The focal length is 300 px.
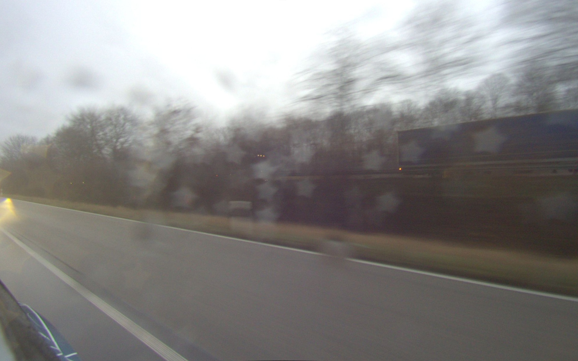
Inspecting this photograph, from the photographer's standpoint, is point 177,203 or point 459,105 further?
point 177,203

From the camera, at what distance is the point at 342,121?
16.8m

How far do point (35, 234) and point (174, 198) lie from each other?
30.9 feet

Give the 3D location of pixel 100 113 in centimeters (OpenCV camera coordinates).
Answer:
(-2341, -816, 3810)

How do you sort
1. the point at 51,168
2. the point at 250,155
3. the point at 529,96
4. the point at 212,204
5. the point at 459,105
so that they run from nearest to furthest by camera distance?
the point at 529,96 < the point at 459,105 < the point at 250,155 < the point at 212,204 < the point at 51,168

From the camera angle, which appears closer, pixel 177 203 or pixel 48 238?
pixel 48 238

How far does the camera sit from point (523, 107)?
9.75m

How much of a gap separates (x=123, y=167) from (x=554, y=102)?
29704 mm

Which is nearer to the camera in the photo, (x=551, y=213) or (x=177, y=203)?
(x=551, y=213)

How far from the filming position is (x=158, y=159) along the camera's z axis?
24506 mm

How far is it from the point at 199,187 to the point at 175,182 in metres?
2.80

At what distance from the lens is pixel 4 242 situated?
7.95 m

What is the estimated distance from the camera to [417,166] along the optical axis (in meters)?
12.4

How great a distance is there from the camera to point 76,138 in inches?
1561

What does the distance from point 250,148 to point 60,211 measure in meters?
11.9

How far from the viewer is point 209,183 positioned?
16.6m

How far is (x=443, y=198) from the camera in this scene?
1012cm

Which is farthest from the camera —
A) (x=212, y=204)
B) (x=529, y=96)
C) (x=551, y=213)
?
(x=212, y=204)

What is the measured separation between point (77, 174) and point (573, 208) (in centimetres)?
4104

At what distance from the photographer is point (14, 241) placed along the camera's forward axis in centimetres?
825

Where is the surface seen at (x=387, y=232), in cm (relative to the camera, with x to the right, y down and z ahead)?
(349, 176, 1017)

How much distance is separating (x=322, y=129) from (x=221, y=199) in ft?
21.7

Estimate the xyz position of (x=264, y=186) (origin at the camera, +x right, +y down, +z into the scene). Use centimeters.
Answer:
(-94, 33, 1437)
